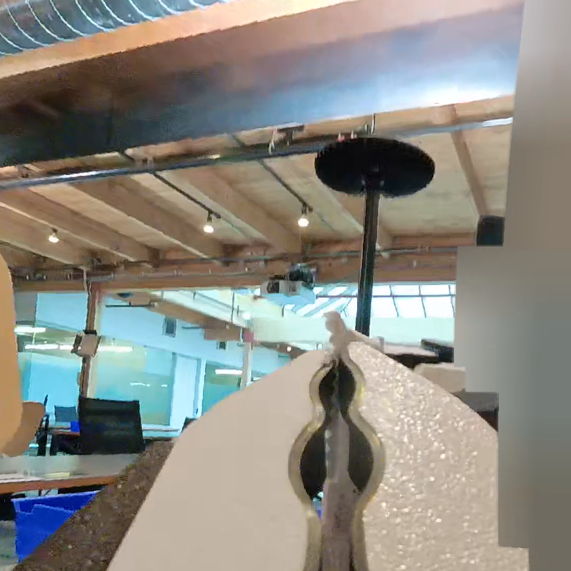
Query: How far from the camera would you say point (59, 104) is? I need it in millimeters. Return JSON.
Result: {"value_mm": 3439}
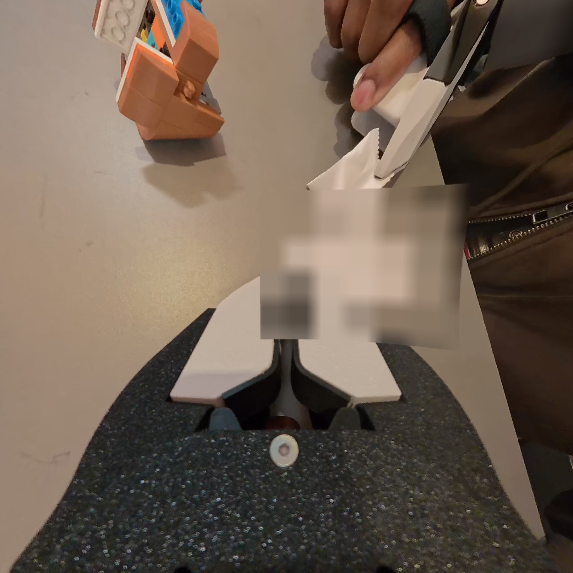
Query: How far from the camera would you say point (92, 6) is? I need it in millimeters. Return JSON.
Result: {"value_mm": 161}
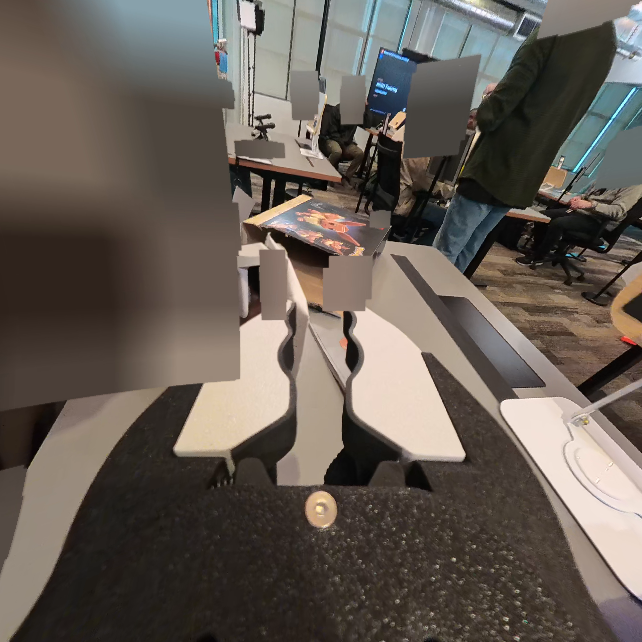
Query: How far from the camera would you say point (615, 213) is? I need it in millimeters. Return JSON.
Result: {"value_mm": 2728}
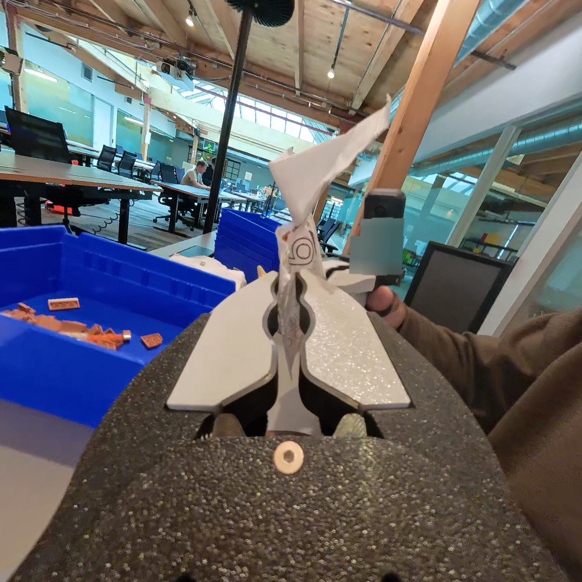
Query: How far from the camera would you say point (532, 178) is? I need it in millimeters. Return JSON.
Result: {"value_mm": 4012}
